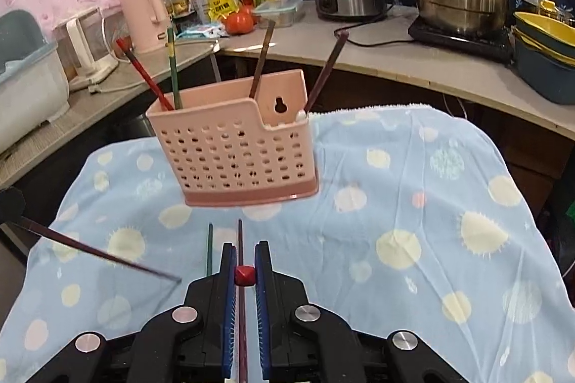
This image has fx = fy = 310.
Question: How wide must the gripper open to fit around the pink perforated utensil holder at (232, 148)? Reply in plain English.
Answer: From the image, the width of the pink perforated utensil holder at (232, 148) is estimated at 17.9cm.

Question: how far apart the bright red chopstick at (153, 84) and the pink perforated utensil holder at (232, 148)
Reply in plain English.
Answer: In the real scene, the bright red chopstick at (153, 84) and the pink perforated utensil holder at (232, 148) are separated by 13.9cm, point to point.

